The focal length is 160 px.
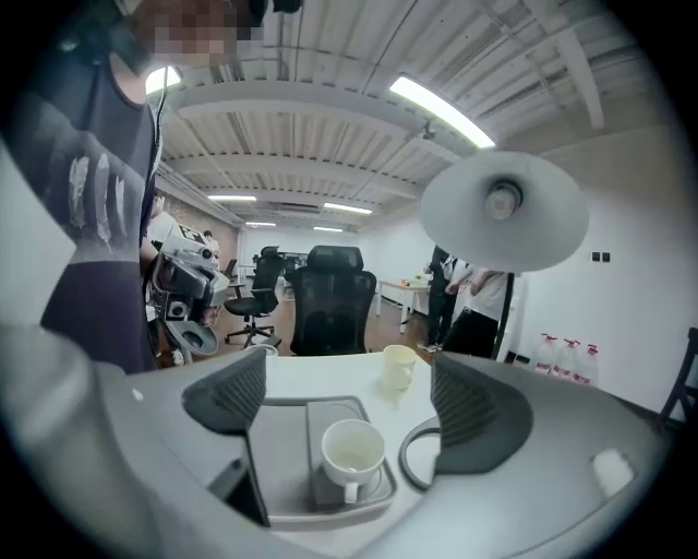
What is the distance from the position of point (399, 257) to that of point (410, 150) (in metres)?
2.341

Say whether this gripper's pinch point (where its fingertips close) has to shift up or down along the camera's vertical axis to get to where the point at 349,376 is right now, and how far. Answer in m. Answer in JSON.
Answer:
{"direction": "down", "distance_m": 0.238}

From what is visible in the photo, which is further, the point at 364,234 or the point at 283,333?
the point at 364,234

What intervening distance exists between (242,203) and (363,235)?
401.2cm

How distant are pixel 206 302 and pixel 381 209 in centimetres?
493.1

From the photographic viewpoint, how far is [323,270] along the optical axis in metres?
1.002

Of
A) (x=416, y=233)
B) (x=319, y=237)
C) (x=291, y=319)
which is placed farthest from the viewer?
(x=319, y=237)

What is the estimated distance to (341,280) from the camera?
100.3cm

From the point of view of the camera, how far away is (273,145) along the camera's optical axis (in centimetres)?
223.5

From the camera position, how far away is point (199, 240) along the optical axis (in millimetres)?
241

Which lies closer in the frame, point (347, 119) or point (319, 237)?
point (347, 119)

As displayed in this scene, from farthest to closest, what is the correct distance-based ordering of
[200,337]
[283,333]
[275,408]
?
[283,333], [200,337], [275,408]

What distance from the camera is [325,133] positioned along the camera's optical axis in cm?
199.0

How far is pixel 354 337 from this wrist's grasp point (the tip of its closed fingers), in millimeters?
910

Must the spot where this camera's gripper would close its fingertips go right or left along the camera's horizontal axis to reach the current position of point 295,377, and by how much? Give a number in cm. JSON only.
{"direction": "left", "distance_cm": 13.1}

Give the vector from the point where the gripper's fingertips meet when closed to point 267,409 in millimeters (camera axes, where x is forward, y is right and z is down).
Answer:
(149, -150, 222)

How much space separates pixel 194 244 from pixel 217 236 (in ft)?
20.151

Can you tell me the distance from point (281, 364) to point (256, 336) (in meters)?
1.844

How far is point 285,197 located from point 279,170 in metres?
1.583

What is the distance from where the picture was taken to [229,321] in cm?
227.6

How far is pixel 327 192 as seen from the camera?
4219 millimetres

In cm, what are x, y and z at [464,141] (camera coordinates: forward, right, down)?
(165.7, 166.9, -186.4)

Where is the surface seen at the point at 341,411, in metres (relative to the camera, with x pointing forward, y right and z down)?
(0.274, -0.009, 0.277)

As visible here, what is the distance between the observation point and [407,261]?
11.842 feet

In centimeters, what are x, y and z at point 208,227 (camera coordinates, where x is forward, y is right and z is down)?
(435.8, -447.6, -147.8)

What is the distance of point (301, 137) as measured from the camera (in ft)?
6.753

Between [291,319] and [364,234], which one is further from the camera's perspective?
[364,234]
